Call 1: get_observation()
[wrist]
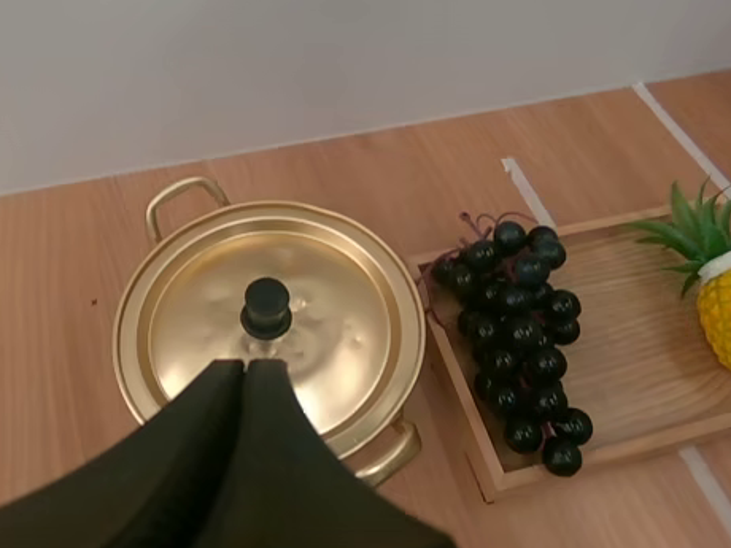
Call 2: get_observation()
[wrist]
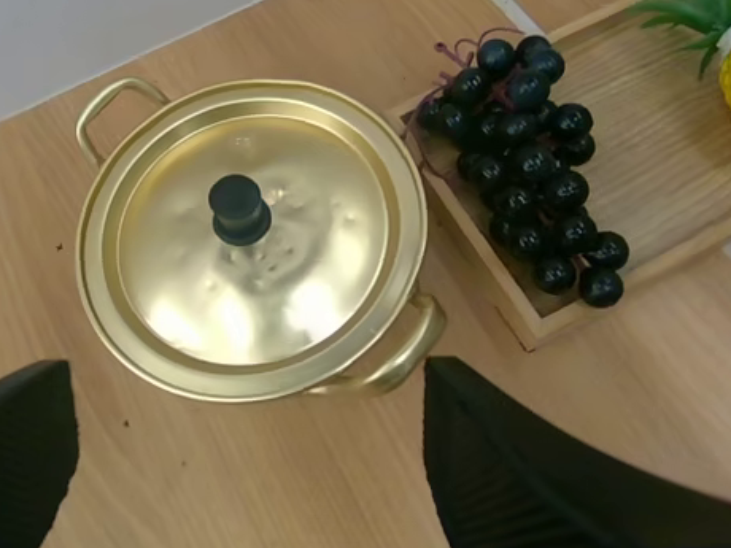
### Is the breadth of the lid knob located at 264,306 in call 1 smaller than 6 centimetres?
Yes

